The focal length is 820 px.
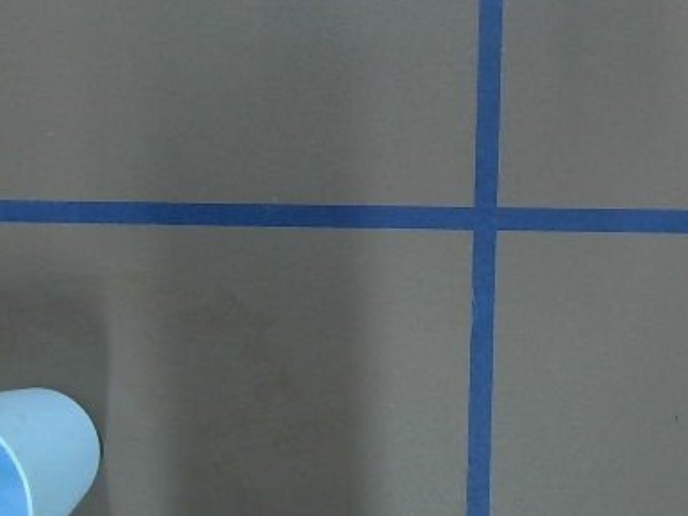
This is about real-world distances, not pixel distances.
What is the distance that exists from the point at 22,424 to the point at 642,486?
0.836 ft

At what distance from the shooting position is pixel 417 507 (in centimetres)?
36.5

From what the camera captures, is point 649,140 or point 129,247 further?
point 129,247

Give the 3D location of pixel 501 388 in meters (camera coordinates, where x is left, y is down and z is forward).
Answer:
(-0.068, 0.057, 0.358)

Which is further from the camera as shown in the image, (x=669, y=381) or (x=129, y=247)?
(x=129, y=247)

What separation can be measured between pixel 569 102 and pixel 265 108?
0.132 meters

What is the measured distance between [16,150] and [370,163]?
162mm

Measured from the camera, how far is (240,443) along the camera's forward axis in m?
0.373

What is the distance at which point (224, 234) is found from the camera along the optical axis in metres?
0.369

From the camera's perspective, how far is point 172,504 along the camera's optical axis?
378 millimetres

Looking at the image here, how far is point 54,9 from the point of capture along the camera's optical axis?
37.3 cm

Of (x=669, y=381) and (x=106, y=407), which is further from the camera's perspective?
(x=106, y=407)

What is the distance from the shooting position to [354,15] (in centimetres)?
35.7

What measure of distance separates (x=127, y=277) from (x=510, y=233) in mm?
172

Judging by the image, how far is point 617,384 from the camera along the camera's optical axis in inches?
13.85

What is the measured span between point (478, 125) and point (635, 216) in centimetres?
7.7

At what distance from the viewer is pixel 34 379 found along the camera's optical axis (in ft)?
1.256

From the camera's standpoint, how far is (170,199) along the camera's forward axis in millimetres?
371

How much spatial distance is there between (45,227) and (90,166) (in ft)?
0.114

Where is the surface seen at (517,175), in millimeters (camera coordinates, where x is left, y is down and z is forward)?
(-75, -35, 352)

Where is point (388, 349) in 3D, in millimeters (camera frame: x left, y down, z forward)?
(-20, 40, 363)
